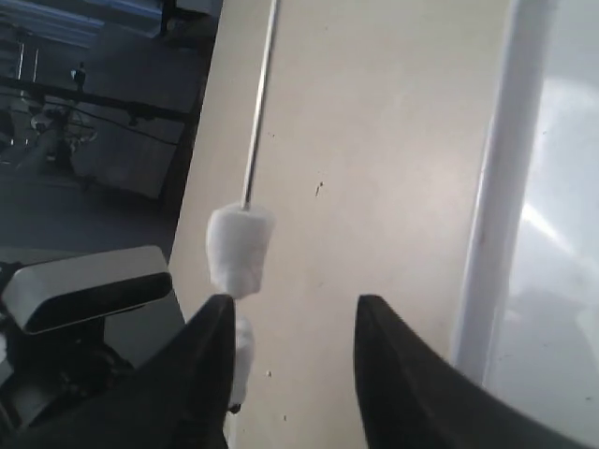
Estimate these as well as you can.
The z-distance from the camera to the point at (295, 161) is 45.4 cm.
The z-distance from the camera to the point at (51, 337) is 20.6 cm.
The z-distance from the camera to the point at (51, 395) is 19.3 cm.
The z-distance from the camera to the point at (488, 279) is 21.9 cm.
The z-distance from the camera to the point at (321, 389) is 34.7 cm.
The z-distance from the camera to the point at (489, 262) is 21.9 cm.
